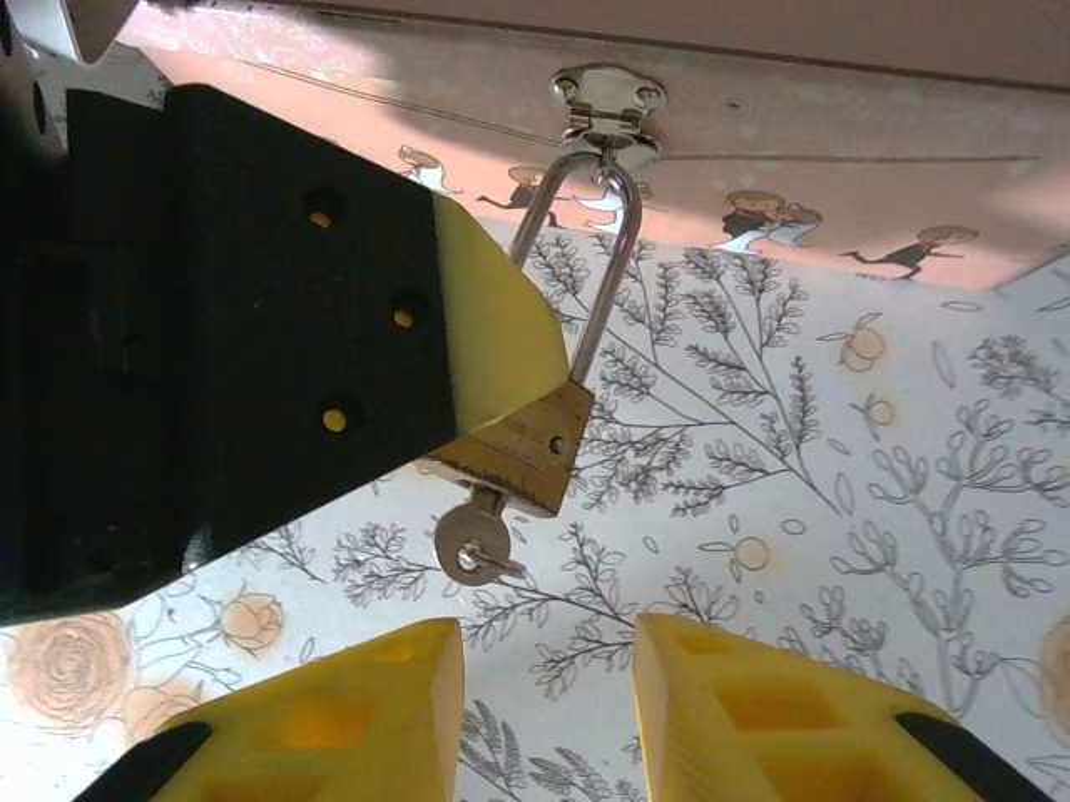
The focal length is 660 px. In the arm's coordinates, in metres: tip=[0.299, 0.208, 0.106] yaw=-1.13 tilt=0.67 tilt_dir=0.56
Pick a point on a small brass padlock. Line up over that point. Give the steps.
Small brass padlock: at (527, 448)
Going straight down, the gripper lands at: (573, 599)
Error right in the image ~ -0.004 m
Error up in the image ~ 0.032 m
Image right, in the arm's axes = (cos(yaw), sin(yaw)) = (cos(-1.13), sin(-1.13)) = (0.427, -0.904)
Image up, in the arm's axes = (-sin(yaw), cos(yaw)) = (0.904, 0.427)
Move = error right * image right + error up * image up = -0.004 * (0.427, -0.904) + 0.032 * (0.904, 0.427) = (0.027, 0.017) m
Goal = tip + move = (0.299, 0.208) + (0.027, 0.017) = (0.326, 0.225) m
Length of the move = sqrt(0.027**2 + 0.017**2) = 0.032 m
Lined up already (within 0.02 m)? 0.032 >= 0.02, so no
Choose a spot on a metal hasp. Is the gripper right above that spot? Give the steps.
Metal hasp: at (607, 101)
Going straight down, the gripper lands at: (573, 599)
Error right in the image ~ 0.012 m
Error up in the image ~ 0.104 m
Image right, in the arm's axes = (cos(yaw), sin(yaw)) = (cos(-1.13), sin(-1.13)) = (0.427, -0.904)
Image up, in the arm's axes = (-sin(yaw), cos(yaw)) = (0.904, 0.427)
Move = error right * image right + error up * image up = 0.012 * (0.427, -0.904) + 0.104 * (0.904, 0.427) = (0.099, 0.034) m
Goal = tip + move = (0.299, 0.208) + (0.099, 0.034) = (0.398, 0.242) m
Length of the move = sqrt(0.099**2 + 0.034**2) = 0.105 m
Lined up (within 0.02 m)? 0.105 >= 0.02, so no
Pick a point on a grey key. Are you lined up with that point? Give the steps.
Grey key: at (473, 542)
Going straight down, the gripper lands at: (573, 599)
Error right in the image ~ -0.014 m
Error up in the image ~ 0.015 m
Image right, in the arm's axes = (cos(yaw), sin(yaw)) = (cos(-1.13), sin(-1.13)) = (0.427, -0.904)
Image up, in the arm's axes = (-sin(yaw), cos(yaw)) = (0.904, 0.427)
Move = error right * image right + error up * image up = -0.014 * (0.427, -0.904) + 0.015 * (0.904, 0.427) = (0.008, 0.019) m
Goal = tip + move = (0.299, 0.208) + (0.008, 0.019) = (0.307, 0.227) m
Length of the move = sqrt(0.008**2 + 0.019**2) = 0.021 m
Lined up (within 0.02 m)? 0.021 >= 0.02, so no
